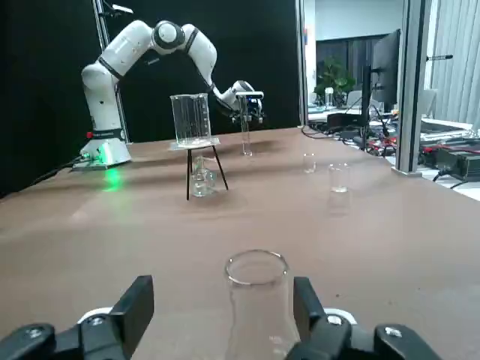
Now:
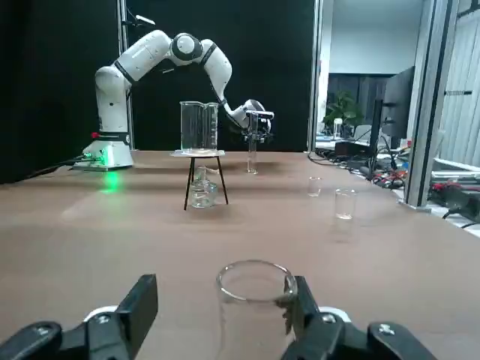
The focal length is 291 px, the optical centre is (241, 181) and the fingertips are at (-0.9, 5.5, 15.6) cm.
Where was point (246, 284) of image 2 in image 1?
[250, 270]
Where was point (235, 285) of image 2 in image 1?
[240, 273]
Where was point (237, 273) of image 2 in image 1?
[239, 264]
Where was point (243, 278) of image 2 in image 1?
[246, 266]
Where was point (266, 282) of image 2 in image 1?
[266, 267]
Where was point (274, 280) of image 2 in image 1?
[272, 265]
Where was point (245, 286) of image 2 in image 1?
[249, 272]
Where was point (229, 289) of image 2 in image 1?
[236, 277]
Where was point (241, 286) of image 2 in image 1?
[246, 272]
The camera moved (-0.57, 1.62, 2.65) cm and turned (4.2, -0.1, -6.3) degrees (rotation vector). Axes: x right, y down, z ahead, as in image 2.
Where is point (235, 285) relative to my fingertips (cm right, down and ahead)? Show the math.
In image 1: (240, 273)
Lens distortion: small
Without the rotation = (240, 273) rotated by (-4.2, 0.1, 6.3) degrees = (229, 296)
Disparity in y = 296 − 285 = 11 px
Pixels from centre = 296 − 181 = 115 px
Depth = (focal length × move down − pixels from centre × move ahead) / disparity = (291 × 1.62 − 115 × 2.65) / 11 = (471.42 − 304.75) / 11 = 166.67 / 11 = 15.2 cm
Right of the camera = (x − centre x) × depth / focal length = (235 − 241) × 15.2 / 291 = -0.3 cm
Down from the camera = (y − centre y) × depth / focal length = (285 − 181) × 15.2 / 291 = 5.4 cm
Offset = (right, down, depth) − fingertips = (-0.3, 5.4, 15.2) − (-0.9, 5.5, 15.6) = (0.6, -0.1, -0.4) cm
Between the fingers? yes
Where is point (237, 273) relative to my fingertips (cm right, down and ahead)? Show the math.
In image 1: (239, 264)
Lens distortion: small
Without the rotation = (239, 264) rotated by (-4.2, 0.1, 6.3) degrees = (229, 287)
Disparity in y = 287 − 273 = 14 px
Pixels from centre = 287 − 181 = 106 px
Depth = (focal length × move down − pixels from centre × move ahead) / disparity = (291 × 1.62 − 106 × 2.65) / 14 = (471.42 − 280.9) / 14 = 190.52 / 14 = 13.6 cm
Right of the camera = (x − centre x) × depth / focal length = (237 − 241) × 13.6 / 291 = -0.2 cm
Down from the camera = (y − centre y) × depth / focal length = (273 − 181) × 13.6 / 291 = 4.3 cm
Offset = (right, down, depth) − fingertips = (-0.2, 4.3, 13.6) − (-0.9, 5.5, 15.6) = (0.7, -1.2, -2.0) cm
Between the fingers? maybe
